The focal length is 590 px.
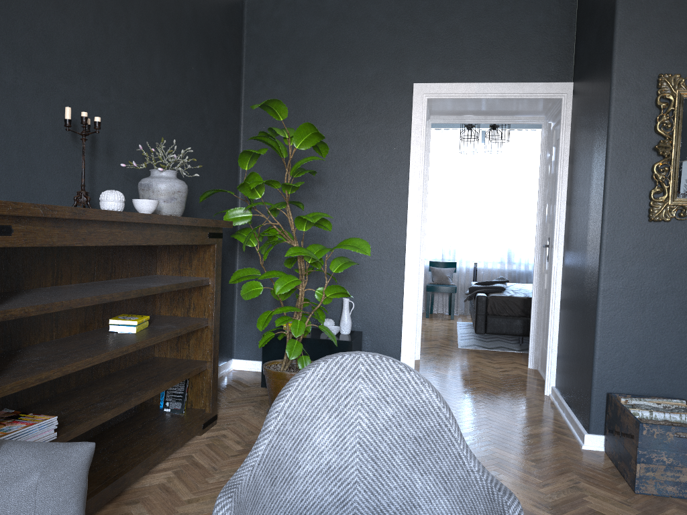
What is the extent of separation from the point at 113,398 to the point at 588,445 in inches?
97.2

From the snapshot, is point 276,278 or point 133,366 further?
point 276,278

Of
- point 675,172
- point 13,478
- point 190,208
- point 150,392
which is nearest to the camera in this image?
point 13,478

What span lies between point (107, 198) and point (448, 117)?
3536 millimetres

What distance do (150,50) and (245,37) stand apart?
154cm

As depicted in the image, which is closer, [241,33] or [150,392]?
[150,392]

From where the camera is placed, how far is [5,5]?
225cm

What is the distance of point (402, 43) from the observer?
4490 mm

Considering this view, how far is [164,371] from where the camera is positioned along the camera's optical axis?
3.09m

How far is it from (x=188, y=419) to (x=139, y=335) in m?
0.69

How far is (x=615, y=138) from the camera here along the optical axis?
10.5 feet

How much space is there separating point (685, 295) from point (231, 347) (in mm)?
3212

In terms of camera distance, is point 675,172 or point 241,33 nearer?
point 675,172

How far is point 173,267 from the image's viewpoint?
11.2 ft

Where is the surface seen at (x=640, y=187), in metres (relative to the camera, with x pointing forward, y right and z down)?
(3.18, 1.59, -0.43)

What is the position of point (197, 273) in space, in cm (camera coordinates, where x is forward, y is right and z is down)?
(338, -83, 4)

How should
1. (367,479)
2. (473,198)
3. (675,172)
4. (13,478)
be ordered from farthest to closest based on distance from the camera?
(473,198), (675,172), (367,479), (13,478)

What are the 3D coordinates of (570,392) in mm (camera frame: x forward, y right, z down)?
(3813, 1456, 806)

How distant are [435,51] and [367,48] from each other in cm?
51

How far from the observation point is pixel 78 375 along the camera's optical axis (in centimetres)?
274

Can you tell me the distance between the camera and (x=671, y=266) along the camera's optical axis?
10.4 ft

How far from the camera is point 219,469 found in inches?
109

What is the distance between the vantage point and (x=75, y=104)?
2.69 metres
